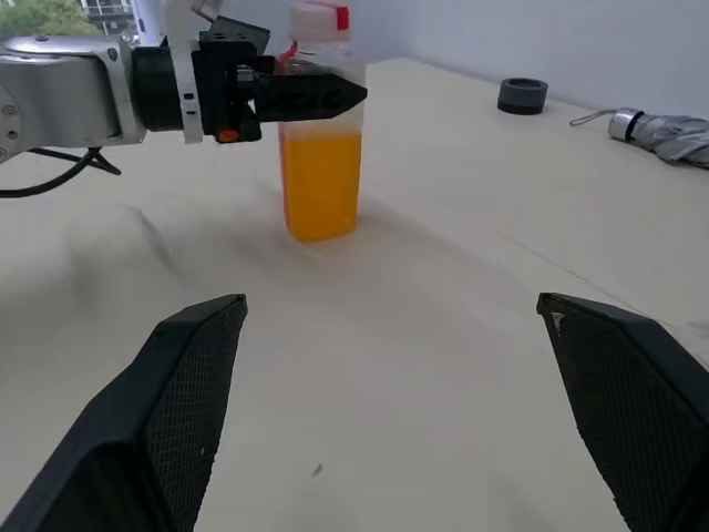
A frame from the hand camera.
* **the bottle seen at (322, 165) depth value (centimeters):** 33.3
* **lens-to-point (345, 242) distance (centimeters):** 36.6
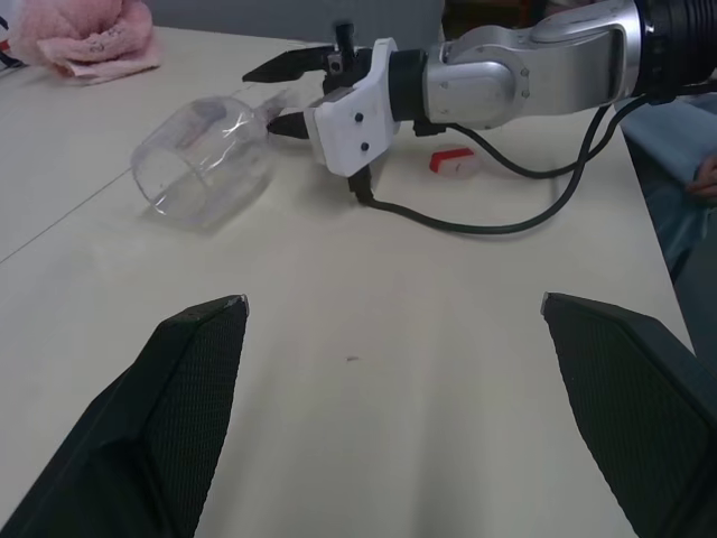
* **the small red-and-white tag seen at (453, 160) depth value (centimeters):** 34.8
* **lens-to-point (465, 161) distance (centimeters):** 35.2
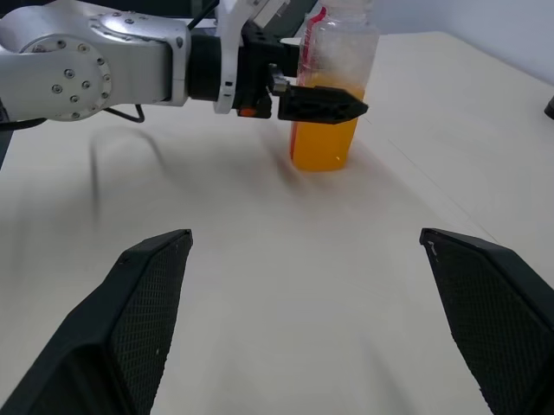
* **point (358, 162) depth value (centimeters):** 36.8
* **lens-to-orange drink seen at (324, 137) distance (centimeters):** 32.9
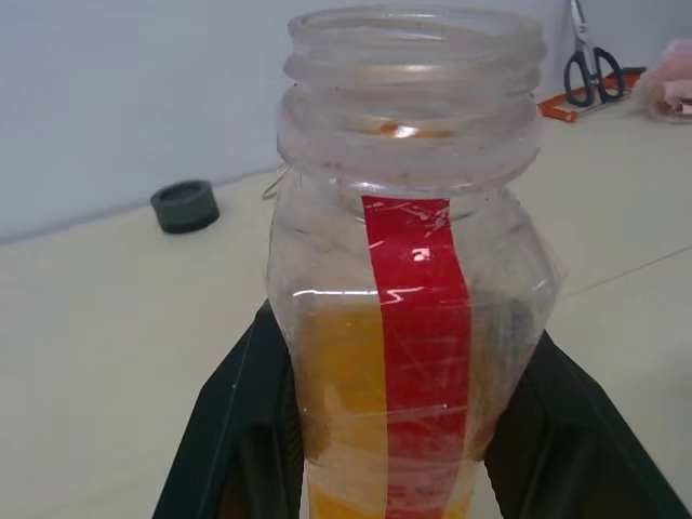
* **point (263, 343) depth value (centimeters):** 7.0
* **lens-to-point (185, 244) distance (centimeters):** 45.1
